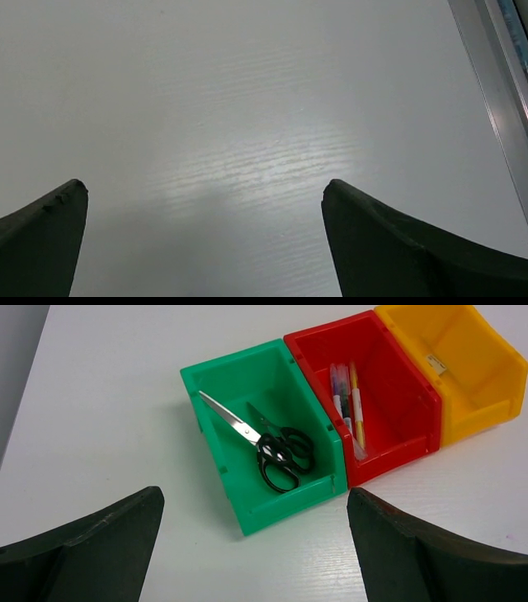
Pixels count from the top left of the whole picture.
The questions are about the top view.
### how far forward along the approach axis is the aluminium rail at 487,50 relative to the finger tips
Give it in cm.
About 17.3cm, forward only.

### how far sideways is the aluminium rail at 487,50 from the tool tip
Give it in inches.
My estimate is 8.7in to the right.

